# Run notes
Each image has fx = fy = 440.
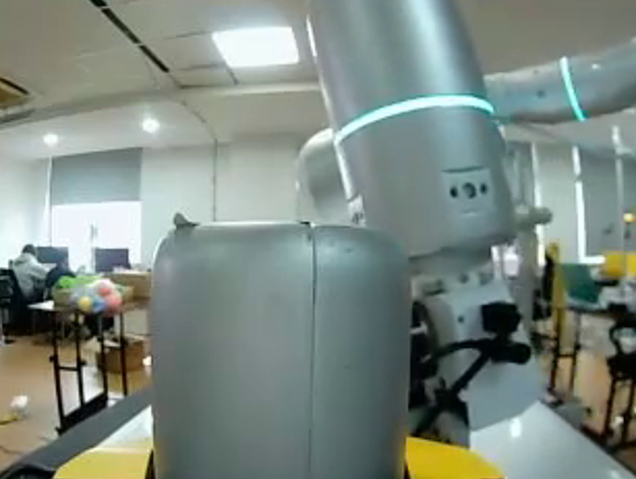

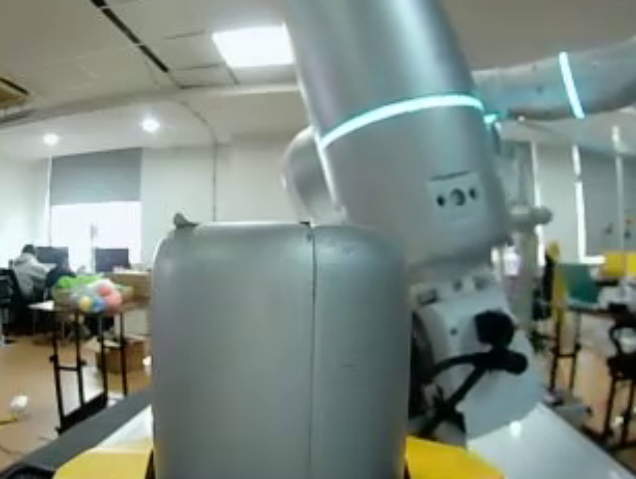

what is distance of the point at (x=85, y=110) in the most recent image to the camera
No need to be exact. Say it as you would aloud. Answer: three hundred eighty-eight centimetres
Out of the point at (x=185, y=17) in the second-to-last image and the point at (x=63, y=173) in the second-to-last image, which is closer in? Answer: the point at (x=185, y=17) in the second-to-last image
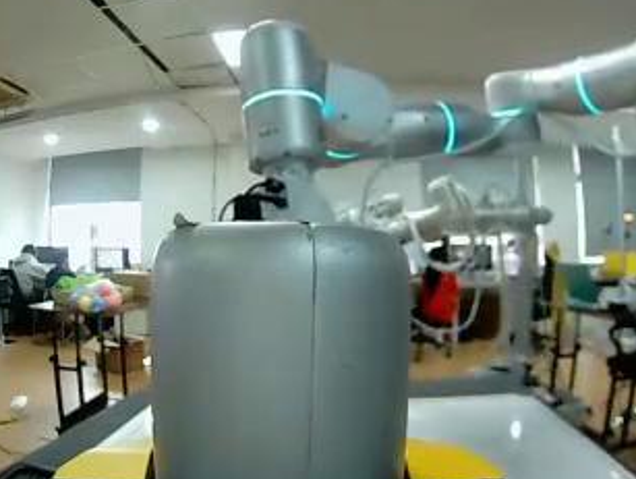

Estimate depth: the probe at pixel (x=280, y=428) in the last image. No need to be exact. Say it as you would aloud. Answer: seven centimetres
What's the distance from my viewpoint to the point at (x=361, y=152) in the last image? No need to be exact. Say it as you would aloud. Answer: sixty-three centimetres
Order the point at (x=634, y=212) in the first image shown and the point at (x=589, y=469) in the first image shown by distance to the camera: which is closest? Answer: the point at (x=589, y=469) in the first image shown
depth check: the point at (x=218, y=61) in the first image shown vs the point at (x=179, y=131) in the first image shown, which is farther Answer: the point at (x=179, y=131) in the first image shown
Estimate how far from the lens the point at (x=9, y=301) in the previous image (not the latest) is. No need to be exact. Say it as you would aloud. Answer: three hundred ninety-six centimetres
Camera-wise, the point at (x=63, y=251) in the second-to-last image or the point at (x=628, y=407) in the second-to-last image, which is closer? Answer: the point at (x=628, y=407) in the second-to-last image
